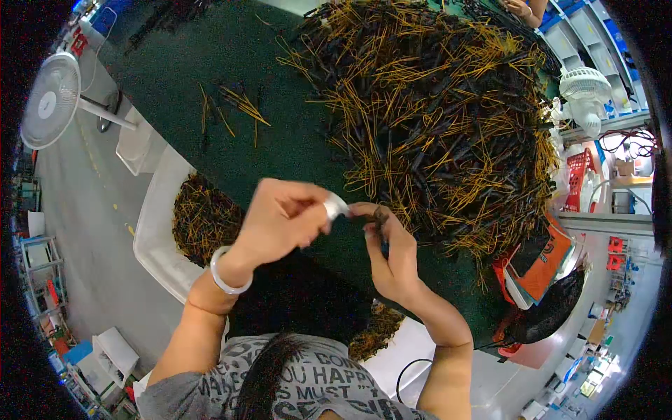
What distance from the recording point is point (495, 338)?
1.153ft

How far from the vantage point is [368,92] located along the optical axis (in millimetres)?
315

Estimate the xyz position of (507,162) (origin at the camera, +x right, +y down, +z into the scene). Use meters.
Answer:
(0.243, -0.061, 0.240)

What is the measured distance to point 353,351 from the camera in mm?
1073

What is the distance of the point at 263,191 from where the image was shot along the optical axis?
19.9 centimetres

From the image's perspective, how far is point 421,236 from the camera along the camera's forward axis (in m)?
0.356

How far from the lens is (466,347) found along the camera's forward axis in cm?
26.2

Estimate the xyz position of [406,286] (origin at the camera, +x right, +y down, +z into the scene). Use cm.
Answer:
(7.9, 10.0, 23.9)

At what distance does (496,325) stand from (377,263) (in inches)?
16.45

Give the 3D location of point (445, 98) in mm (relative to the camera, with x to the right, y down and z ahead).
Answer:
(142, -145, 244)

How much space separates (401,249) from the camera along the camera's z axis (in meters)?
0.229

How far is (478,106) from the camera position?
22.8 centimetres

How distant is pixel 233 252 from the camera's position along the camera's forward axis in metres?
0.210
